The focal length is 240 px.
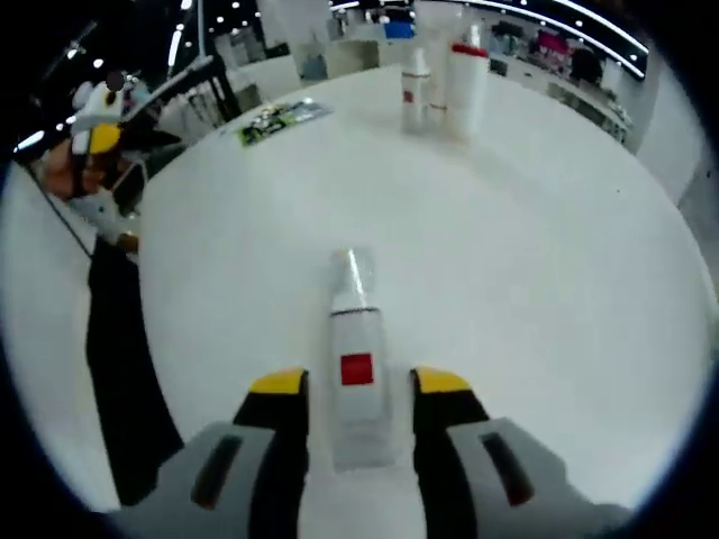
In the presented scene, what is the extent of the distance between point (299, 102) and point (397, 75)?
29.2 centimetres

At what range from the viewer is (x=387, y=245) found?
173mm

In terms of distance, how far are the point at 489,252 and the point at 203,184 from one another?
1.137 ft

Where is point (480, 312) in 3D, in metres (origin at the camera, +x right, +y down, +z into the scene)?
(0.078, 0.030, 0.138)

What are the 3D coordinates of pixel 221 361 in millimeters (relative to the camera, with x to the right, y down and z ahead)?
(-98, 66, 136)

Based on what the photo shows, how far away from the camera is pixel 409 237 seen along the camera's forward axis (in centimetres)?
17.4

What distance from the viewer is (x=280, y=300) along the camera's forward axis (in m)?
0.157

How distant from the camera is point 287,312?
15.2cm

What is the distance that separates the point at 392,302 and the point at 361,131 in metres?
0.238

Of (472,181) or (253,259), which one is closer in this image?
(253,259)

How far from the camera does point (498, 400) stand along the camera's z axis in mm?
107

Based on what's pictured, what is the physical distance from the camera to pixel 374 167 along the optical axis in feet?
0.742

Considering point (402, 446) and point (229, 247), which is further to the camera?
point (229, 247)

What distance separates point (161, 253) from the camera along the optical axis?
0.201m

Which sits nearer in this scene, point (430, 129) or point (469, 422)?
point (469, 422)

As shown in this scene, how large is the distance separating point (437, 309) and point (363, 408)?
0.261 feet

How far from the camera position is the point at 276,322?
5.85 inches
